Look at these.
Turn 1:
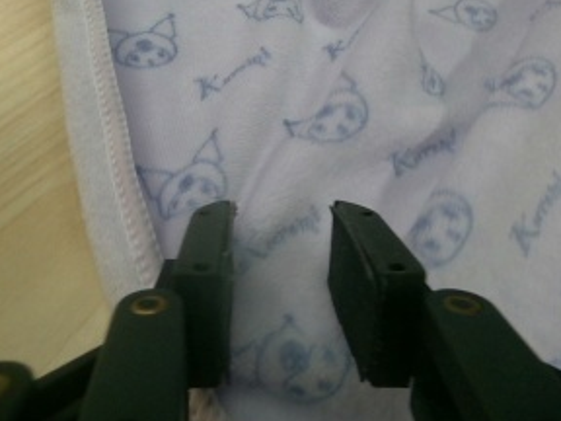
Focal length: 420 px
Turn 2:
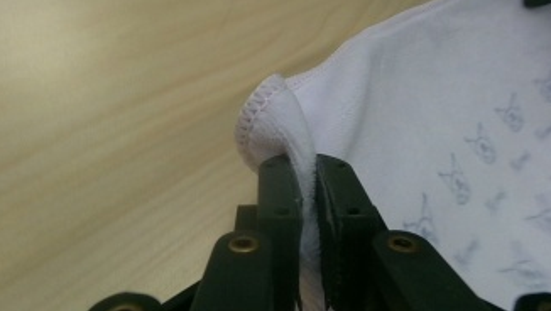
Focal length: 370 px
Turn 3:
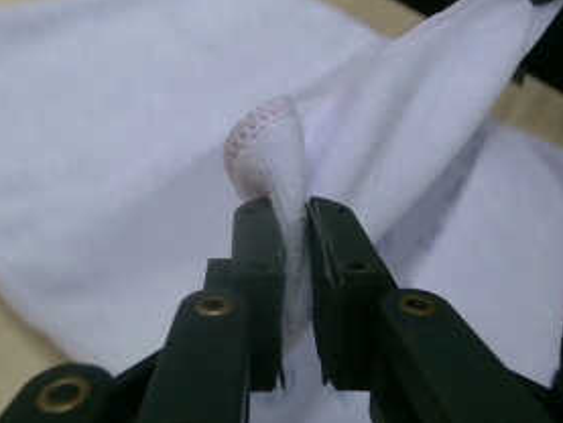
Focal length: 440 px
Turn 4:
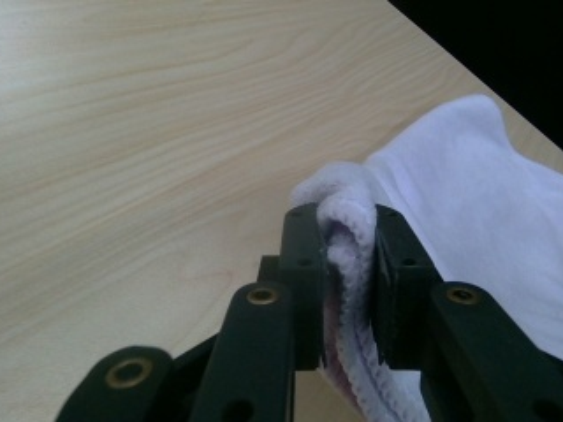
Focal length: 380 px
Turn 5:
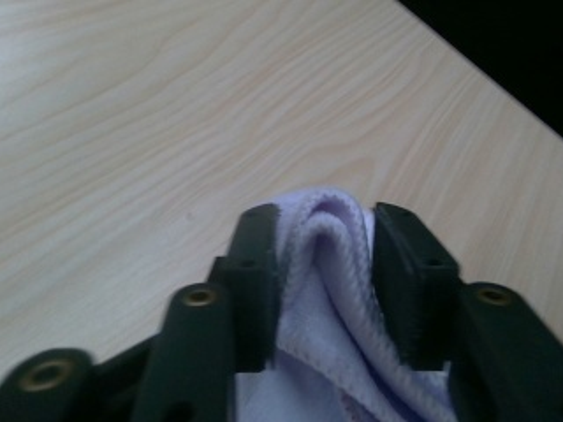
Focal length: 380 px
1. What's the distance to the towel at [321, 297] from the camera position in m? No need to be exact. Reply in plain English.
Roughly 0.11m from the viewpoint.
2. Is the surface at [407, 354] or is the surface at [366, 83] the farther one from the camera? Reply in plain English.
The surface at [366, 83], it's more distant.
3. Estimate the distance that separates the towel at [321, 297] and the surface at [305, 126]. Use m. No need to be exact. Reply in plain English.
Roughly 0.13m in a straight line.
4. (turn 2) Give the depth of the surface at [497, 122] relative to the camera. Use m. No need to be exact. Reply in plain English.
Roughly 0.24m from the viewpoint.
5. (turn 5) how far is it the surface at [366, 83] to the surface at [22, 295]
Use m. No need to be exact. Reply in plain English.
It comes to 0.23m.
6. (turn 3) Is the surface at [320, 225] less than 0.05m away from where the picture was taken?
No
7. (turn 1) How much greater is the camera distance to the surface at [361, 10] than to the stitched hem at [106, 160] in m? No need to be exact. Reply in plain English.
Roughly 0.07m.
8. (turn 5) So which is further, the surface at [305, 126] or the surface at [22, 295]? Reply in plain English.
The more distant is the surface at [305, 126].
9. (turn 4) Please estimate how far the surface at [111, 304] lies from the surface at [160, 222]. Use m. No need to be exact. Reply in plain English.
I'd say 0.04m.
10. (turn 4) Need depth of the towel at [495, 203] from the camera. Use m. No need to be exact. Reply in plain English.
Looks like 0.29m.
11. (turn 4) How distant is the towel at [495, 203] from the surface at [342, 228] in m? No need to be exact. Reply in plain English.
It comes to 0.24m.
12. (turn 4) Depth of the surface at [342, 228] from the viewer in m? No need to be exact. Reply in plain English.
About 0.10m from the camera.
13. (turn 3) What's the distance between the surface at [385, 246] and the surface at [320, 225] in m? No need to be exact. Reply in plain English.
It's about 0.16m.
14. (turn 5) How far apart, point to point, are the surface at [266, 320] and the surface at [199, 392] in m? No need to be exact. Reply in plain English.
Roughly 0.03m.
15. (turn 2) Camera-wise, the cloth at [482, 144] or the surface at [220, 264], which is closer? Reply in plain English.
The nearer one is the surface at [220, 264].
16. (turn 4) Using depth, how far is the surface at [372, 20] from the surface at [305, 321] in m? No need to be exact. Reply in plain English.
I'd say 0.44m.
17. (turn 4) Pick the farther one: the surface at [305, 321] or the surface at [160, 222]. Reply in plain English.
the surface at [160, 222]
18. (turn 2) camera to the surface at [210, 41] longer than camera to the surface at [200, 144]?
Yes
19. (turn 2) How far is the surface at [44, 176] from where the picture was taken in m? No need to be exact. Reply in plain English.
0.17m from the camera.
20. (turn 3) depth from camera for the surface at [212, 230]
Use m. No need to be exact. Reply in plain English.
0.22m or so.
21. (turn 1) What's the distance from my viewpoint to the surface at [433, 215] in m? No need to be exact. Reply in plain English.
0.12m, roughly.
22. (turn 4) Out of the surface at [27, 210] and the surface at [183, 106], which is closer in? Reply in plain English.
The closer one is the surface at [27, 210].
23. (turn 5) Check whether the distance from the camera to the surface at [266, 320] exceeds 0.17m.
No
